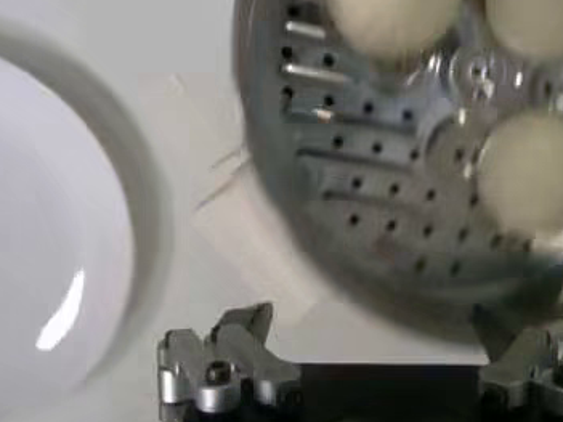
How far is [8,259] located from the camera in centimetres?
46.4

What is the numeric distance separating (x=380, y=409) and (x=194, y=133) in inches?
13.66

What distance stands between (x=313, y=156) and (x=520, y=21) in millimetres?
143

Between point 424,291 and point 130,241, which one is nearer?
point 424,291

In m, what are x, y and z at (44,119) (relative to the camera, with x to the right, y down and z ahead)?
(-0.179, -0.070, 0.425)

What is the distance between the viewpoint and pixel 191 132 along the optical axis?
1.489 feet

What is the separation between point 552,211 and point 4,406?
46.7 cm

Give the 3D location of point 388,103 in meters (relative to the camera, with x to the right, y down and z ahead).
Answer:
(0.066, -0.066, 0.314)

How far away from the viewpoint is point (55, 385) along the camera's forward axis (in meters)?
0.48

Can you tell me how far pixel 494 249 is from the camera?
0.34 meters

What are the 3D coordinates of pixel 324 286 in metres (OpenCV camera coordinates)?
(0.024, 0.039, 0.276)

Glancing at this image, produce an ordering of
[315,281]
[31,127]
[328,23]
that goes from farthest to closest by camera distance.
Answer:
[31,127], [328,23], [315,281]

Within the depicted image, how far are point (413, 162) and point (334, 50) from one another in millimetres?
84

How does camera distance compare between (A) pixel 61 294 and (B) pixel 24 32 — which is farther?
(A) pixel 61 294

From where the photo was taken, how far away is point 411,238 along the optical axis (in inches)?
13.17

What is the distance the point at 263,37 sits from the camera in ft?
0.94

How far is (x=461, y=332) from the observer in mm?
272

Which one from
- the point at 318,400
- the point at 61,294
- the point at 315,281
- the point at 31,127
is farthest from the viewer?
the point at 61,294

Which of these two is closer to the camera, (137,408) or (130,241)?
(130,241)

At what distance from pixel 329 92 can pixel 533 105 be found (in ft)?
0.43

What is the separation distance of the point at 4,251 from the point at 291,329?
250 millimetres

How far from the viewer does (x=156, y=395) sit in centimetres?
50.3

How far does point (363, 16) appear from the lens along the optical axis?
0.878ft
